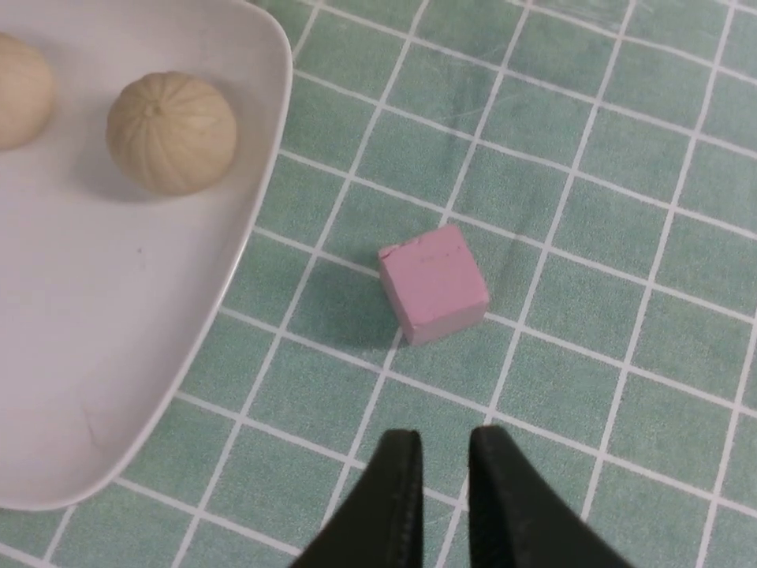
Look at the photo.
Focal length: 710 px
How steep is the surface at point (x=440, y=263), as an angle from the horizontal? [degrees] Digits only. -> 2
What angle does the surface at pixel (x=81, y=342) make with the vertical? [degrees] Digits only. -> 87
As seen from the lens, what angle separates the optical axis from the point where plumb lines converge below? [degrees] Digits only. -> 19
